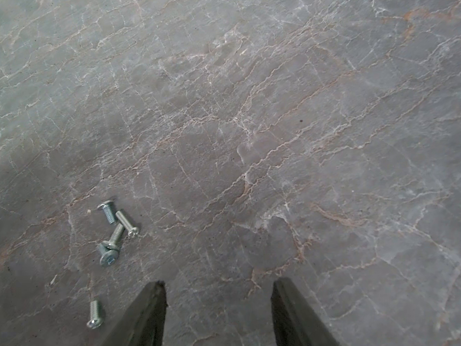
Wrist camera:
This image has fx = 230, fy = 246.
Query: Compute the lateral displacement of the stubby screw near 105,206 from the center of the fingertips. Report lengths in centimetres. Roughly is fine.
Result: Best guess: 9 cm to the left.
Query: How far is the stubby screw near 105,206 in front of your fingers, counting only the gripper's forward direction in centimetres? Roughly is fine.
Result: Close to 8 cm.
